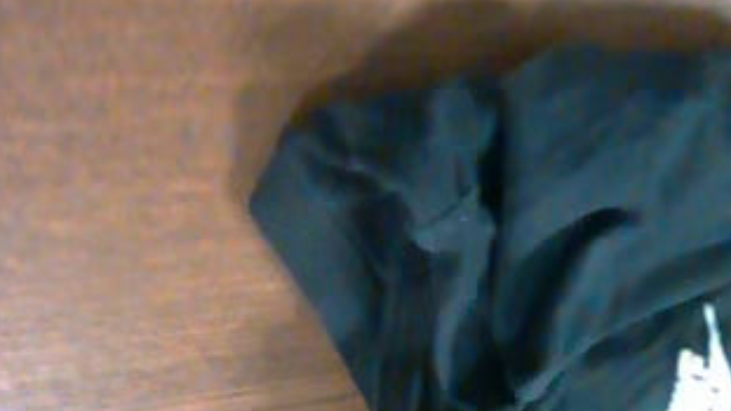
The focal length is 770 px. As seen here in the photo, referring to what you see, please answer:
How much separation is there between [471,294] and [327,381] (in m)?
0.066

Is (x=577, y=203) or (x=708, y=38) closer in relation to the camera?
(x=577, y=203)

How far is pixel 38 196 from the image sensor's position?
0.721ft

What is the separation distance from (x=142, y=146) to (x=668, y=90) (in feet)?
0.475

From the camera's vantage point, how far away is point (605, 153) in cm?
19.8

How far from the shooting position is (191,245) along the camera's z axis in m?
0.228

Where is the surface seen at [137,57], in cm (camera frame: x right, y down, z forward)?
(-5.9, -3.9, 21.2)

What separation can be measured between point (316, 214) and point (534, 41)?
8.2 centimetres

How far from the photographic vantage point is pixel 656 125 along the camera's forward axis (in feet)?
0.649

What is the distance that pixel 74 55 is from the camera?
21.1 cm

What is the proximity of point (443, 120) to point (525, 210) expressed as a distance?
0.107 ft

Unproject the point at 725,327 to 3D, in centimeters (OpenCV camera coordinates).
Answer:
(11.5, 3.9, 23.1)

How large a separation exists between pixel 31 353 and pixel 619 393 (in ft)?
0.574

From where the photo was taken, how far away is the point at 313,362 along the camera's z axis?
242 mm

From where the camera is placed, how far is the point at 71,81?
0.697ft

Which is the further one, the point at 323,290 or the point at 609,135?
the point at 323,290

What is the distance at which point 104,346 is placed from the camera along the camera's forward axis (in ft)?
0.765

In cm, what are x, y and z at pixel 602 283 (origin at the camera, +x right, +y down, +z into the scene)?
(7.0, 2.3, 21.7)

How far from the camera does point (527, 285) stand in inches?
8.21

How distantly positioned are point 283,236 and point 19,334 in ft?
0.256
